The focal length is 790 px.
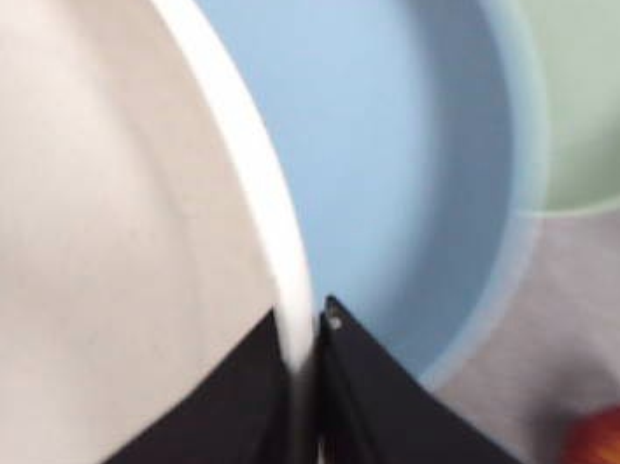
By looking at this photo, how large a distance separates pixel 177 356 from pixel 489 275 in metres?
0.108

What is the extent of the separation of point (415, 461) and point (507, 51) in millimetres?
157

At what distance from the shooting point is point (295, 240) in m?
0.113

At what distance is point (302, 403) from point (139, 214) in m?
0.061

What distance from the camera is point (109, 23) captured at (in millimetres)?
143

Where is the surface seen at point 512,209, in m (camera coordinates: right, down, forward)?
(0.058, -0.007, 0.228)

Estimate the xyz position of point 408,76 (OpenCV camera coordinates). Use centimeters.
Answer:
(3.2, -5.0, 25.0)

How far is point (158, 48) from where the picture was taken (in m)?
0.136

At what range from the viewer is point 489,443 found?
0.088 metres

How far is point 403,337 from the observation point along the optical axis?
0.842 ft

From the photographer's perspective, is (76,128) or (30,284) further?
(30,284)

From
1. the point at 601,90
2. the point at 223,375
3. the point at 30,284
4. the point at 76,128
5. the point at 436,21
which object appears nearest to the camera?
the point at 223,375

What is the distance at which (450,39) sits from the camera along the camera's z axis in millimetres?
231

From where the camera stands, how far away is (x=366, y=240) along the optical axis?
0.268 meters

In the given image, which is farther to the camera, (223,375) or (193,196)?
(193,196)

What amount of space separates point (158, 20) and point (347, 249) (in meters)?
0.152

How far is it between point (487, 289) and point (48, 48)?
14.0 centimetres

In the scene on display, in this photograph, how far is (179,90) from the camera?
13.6 cm

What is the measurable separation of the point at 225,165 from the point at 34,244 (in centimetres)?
6.5

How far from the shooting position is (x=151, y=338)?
16.4 centimetres

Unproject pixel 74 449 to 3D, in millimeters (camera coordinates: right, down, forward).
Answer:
(-53, 49, 184)

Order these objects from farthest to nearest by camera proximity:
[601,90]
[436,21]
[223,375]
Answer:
[601,90], [436,21], [223,375]

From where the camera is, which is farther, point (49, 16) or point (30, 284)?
point (30, 284)
